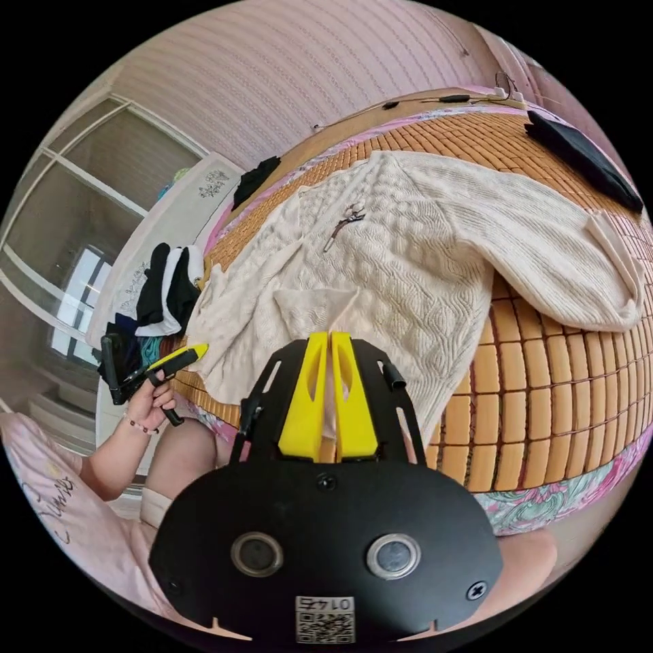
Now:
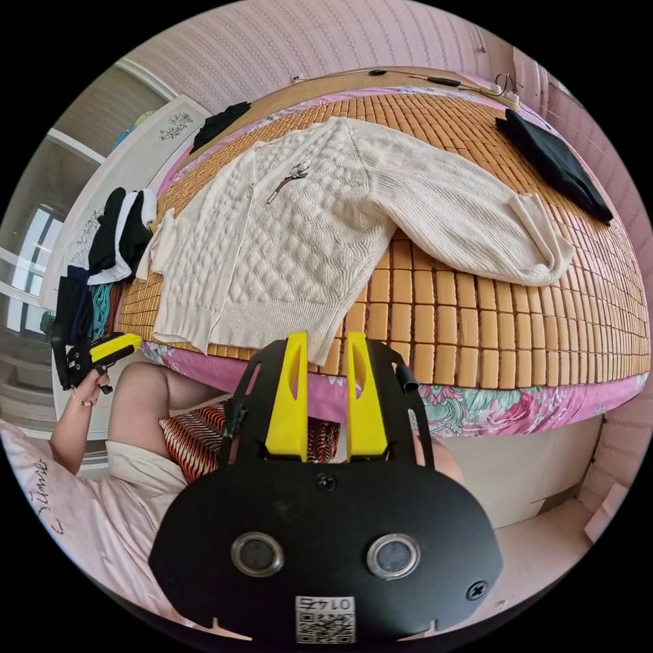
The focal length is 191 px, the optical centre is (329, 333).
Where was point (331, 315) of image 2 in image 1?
[431, 399]
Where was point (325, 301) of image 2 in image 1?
[421, 379]
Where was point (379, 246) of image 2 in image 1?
[483, 300]
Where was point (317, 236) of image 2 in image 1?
[397, 289]
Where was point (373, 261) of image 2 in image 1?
[480, 321]
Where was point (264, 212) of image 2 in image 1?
[323, 262]
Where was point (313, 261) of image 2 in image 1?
[399, 324]
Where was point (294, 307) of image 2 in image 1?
hidden
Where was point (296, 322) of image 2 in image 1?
hidden
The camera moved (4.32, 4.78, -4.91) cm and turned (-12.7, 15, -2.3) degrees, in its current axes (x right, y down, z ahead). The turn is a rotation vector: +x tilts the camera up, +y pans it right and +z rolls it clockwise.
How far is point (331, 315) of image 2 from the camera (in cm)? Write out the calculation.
Same point in image 1: (431, 399)
Lens distortion: too large to triangulate
Depth ≈ 23.0 cm
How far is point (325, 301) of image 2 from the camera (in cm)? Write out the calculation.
Same point in image 1: (421, 379)
Lens distortion: too large to triangulate
Depth ≈ 23.4 cm
